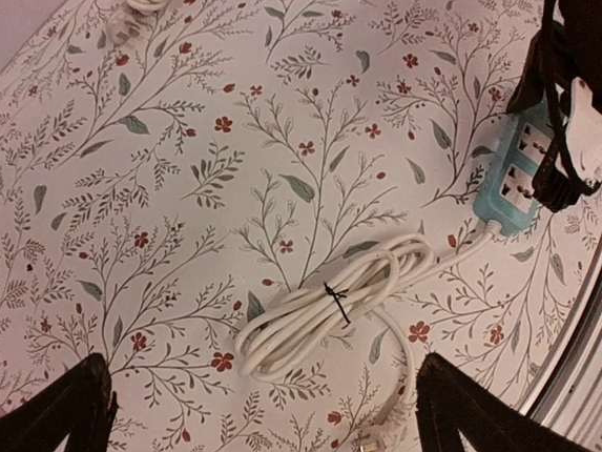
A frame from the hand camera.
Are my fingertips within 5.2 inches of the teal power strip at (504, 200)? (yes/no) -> no
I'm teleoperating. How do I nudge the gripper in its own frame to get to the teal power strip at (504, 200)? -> right: 7.9 inches, down: 0.9 inches, forward: 6.5 inches
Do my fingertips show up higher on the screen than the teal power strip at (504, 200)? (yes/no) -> no
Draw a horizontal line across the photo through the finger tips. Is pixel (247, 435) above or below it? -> below
